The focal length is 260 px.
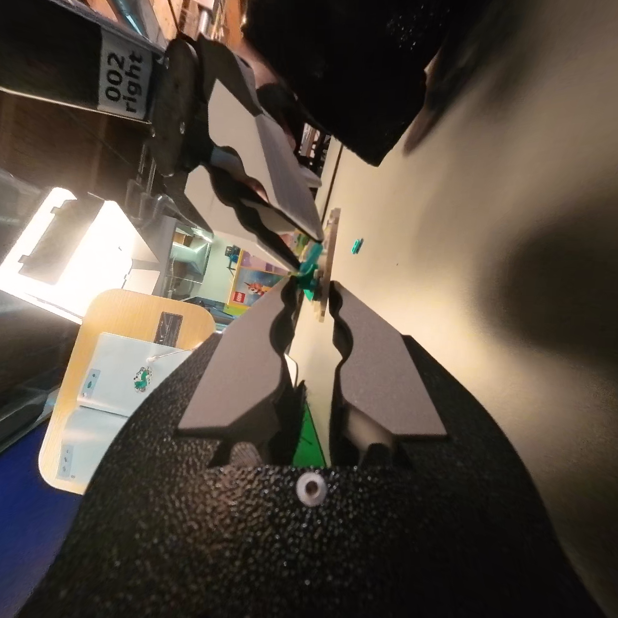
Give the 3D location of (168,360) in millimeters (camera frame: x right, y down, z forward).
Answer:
(-242, 89, 446)

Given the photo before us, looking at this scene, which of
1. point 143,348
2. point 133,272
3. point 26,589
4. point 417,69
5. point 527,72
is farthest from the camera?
point 26,589

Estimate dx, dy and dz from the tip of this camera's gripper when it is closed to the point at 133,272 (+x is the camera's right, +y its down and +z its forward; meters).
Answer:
(-0.481, -0.085, 0.558)

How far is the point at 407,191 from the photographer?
0.717 ft

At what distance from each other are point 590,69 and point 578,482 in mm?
151

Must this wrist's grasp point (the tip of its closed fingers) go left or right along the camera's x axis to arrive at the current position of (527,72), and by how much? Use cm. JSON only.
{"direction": "right", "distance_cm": 11.0}

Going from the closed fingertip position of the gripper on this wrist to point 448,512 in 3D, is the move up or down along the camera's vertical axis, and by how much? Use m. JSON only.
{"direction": "down", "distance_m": 0.052}

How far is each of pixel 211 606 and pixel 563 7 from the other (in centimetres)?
23.9

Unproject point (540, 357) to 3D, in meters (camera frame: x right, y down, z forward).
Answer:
(0.085, 0.018, 0.095)

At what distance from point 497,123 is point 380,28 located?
4.26 inches

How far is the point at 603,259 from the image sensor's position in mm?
84

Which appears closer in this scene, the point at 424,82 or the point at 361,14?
the point at 361,14

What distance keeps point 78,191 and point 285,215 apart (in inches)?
174.55

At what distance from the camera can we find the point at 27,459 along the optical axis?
1317 millimetres

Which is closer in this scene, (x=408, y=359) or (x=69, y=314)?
(x=408, y=359)

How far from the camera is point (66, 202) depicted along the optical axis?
46.6 cm

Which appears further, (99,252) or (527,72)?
(99,252)

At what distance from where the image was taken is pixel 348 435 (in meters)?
0.08

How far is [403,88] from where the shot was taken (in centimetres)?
19.8

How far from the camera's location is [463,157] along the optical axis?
0.530ft

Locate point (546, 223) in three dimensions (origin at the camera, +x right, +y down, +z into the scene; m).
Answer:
(0.095, -0.034, 0.104)

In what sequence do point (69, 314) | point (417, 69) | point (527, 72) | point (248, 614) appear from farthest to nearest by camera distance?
point (69, 314)
point (417, 69)
point (527, 72)
point (248, 614)

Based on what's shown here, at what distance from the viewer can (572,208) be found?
9.7 centimetres

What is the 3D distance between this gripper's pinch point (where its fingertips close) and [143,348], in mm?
423

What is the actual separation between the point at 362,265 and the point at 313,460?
196 mm

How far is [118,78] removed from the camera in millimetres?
154

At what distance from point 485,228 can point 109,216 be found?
612mm
